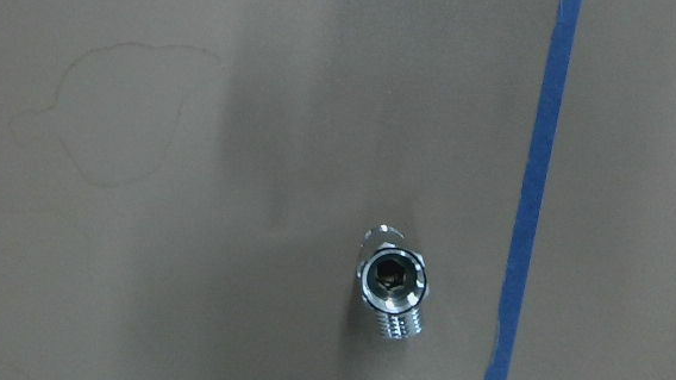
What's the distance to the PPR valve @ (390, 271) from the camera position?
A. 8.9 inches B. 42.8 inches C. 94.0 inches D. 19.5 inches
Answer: A.
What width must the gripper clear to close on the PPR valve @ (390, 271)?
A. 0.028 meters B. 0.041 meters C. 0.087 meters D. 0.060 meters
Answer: A.
